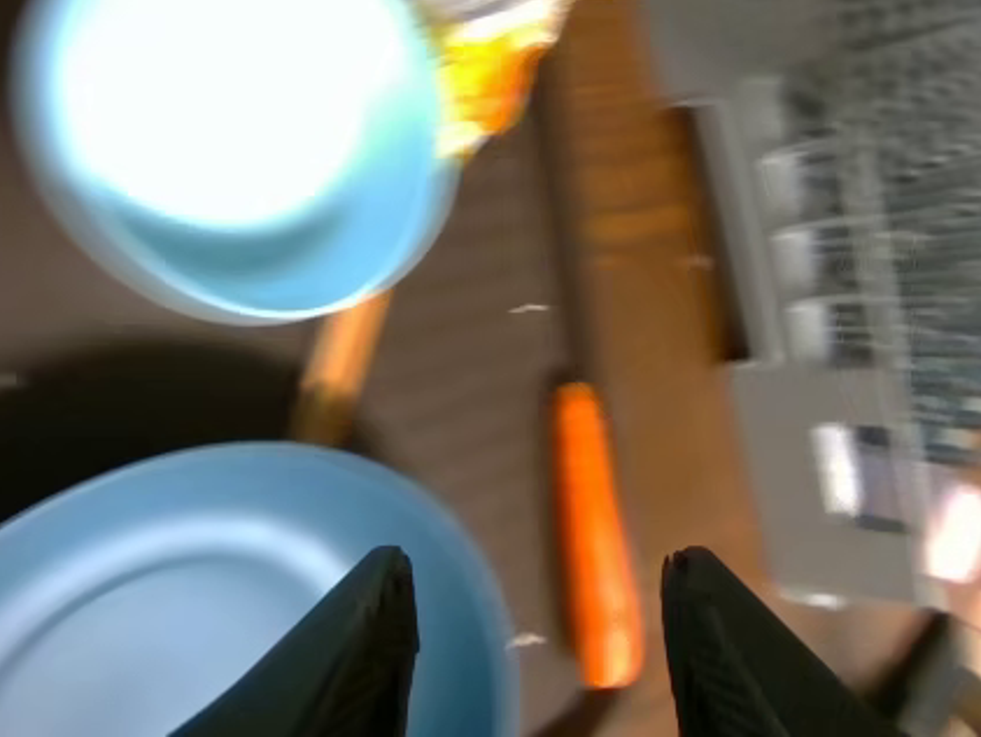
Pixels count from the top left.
If this photo were cut into a left photo and a right photo, which one, right or left, would the small light-blue bowl at 224,85 mostly fit into?
=> left
A person stands in front of the camera, facing it. Which of their hands, right or left, is farther from the small light-blue bowl at 224,85?
=> left
